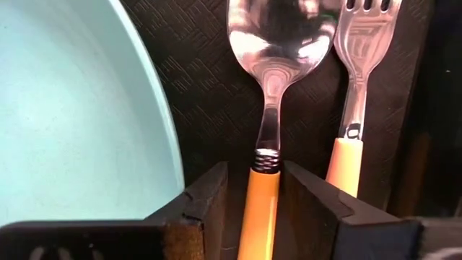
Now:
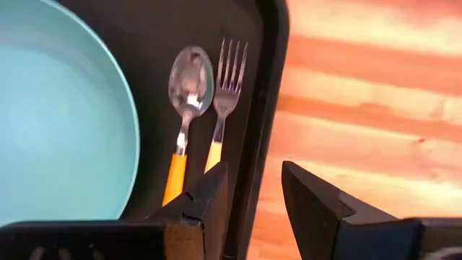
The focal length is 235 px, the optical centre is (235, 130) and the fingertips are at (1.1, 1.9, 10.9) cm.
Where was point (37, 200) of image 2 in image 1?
out of view
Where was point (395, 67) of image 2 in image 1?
out of view
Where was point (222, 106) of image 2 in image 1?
[357, 53]
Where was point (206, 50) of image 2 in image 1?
out of view
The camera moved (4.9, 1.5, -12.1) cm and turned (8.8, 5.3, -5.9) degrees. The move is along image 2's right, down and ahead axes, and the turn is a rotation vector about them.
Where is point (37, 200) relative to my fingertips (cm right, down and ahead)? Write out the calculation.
Match in image 1: out of view, so can't triangulate
Depth by eye ≈ 23.3 cm
Right of the camera ≈ -19.9 cm
Down from the camera ≈ 7.1 cm
Offset = (right, down, depth) - fingertips = (-19.9, 7.1, 23.3) - (1.1, 1.9, 10.9) = (-21.0, 5.2, 12.4) cm
Would closing now pinch that exact spot? no
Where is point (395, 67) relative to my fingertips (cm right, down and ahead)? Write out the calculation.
Match in image 1: out of view, so can't triangulate
Depth by eye ≈ 22.0 cm
Right of the camera = (x - centre x) * depth / focal length = (395 - 235) * 22.0 / 235 = 15.0 cm
Down from the camera = (y - centre y) * depth / focal length = (67 - 130) * 22.0 / 235 = -5.9 cm
Offset = (right, down, depth) - fingertips = (15.0, -5.9, 22.0) - (1.1, 1.9, 10.9) = (13.9, -7.8, 11.1) cm
Would closing now pinch that exact spot? no
